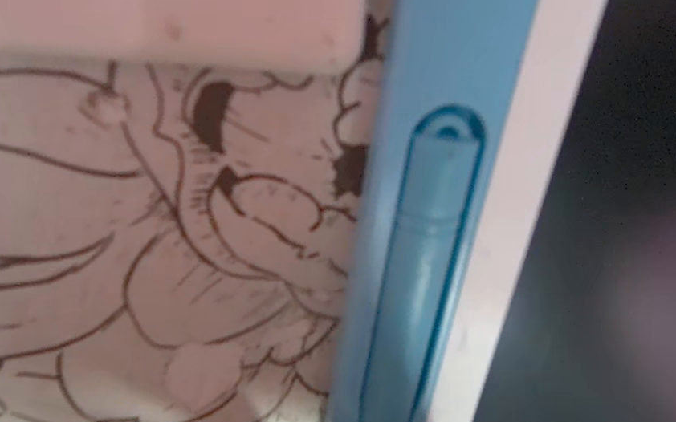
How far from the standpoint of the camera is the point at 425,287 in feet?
0.261

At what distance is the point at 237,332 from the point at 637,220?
0.062 metres

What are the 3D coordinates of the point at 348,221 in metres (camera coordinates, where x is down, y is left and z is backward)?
(0.001, -0.001, -0.077)

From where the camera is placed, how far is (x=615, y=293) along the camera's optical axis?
8.5cm

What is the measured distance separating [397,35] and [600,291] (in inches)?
2.01

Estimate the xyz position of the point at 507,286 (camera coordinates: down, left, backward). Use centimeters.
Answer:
(1.0, -2.5, -8.2)

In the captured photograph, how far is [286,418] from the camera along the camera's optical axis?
0.307ft

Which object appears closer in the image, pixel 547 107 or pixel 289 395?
pixel 547 107

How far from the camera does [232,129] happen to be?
0.068 metres

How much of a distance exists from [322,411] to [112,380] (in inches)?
1.33

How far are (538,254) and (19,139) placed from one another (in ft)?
0.231

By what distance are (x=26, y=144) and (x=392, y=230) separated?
4.7 centimetres

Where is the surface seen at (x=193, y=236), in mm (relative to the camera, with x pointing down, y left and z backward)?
(3, 20, -74)

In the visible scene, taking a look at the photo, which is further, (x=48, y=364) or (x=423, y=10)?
(x=48, y=364)

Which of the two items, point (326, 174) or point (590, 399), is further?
point (590, 399)

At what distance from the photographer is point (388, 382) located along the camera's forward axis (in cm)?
8.7

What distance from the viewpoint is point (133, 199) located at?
0.231 feet

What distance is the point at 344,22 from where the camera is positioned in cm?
6.2

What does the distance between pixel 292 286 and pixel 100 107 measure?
0.035 m

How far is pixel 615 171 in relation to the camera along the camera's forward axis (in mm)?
74

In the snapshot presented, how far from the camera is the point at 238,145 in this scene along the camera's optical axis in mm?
69
